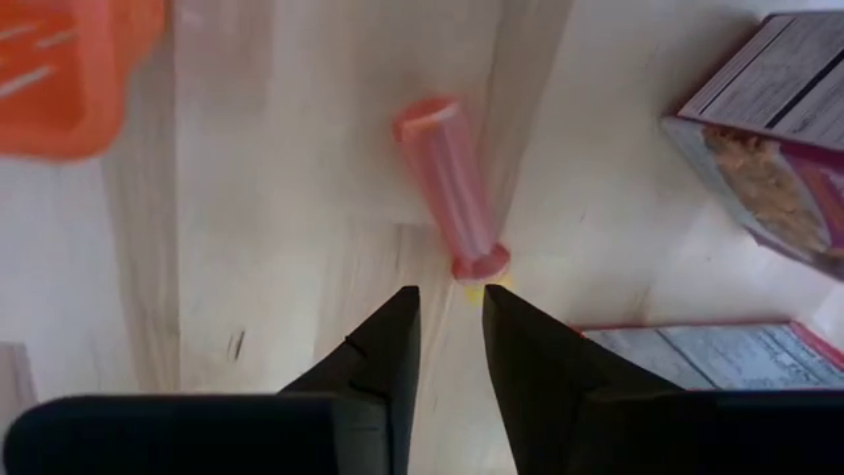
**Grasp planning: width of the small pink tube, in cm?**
1.9cm

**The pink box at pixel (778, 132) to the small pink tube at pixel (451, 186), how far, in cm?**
8.4cm

